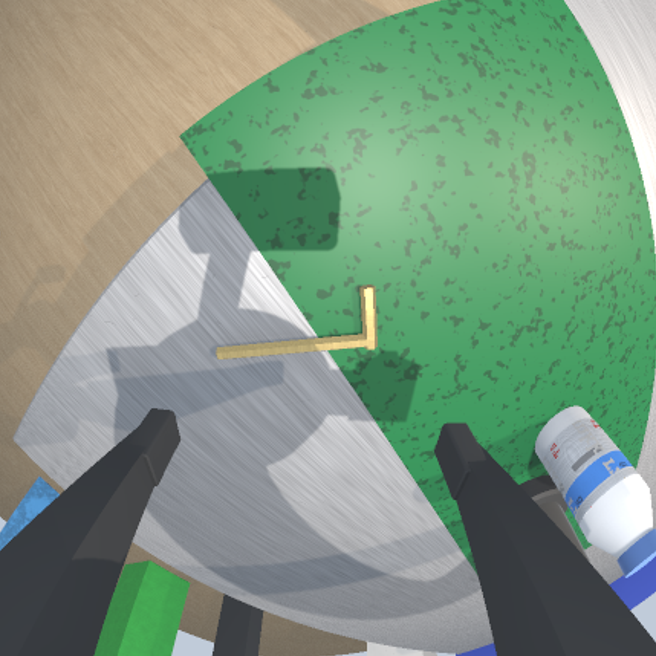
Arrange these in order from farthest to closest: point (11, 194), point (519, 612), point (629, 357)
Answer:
1. point (11, 194)
2. point (629, 357)
3. point (519, 612)

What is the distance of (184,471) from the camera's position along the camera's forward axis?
0.657 feet

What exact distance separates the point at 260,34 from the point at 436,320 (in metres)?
0.95

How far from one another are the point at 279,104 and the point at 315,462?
19.9 cm

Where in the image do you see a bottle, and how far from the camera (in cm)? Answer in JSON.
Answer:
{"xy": [600, 488], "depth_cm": 12.5}

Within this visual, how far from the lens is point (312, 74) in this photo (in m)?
0.11

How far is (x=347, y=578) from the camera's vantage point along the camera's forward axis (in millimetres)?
273

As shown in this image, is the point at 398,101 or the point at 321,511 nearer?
the point at 398,101

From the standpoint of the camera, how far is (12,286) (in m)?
0.86

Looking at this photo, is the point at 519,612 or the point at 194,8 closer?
the point at 519,612

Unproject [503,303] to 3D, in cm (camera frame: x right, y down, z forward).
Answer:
(9.3, -1.4, 15.4)

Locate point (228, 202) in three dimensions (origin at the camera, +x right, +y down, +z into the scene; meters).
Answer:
(-0.044, -0.056, 0.133)

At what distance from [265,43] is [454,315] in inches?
36.65

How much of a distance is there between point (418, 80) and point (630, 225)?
0.16m

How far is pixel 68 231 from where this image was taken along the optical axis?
806 mm

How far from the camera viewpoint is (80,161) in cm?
71.9

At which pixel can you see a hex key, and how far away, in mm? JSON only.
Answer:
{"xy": [317, 343], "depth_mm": 155}

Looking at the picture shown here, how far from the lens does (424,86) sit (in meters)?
0.11

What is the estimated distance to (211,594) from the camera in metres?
1.87
